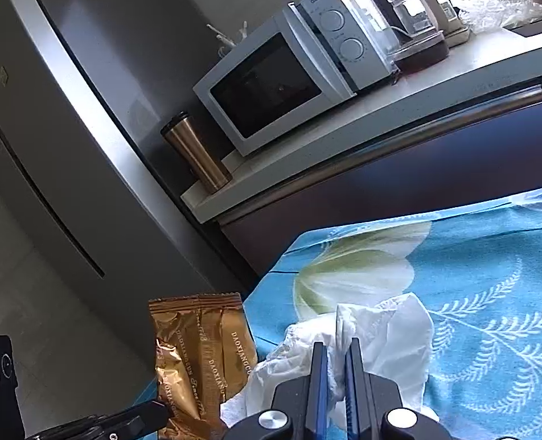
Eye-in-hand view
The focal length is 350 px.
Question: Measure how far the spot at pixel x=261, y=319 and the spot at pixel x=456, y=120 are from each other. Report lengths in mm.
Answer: ~392 mm

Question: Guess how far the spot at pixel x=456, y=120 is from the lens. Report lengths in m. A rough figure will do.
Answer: ~0.45 m

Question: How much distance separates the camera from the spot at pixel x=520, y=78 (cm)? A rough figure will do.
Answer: ~37 cm

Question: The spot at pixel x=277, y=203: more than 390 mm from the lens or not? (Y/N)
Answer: Y

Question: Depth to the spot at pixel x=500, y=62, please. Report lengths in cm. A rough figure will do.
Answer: ~37 cm

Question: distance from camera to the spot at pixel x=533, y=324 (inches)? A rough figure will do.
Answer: ~6 in

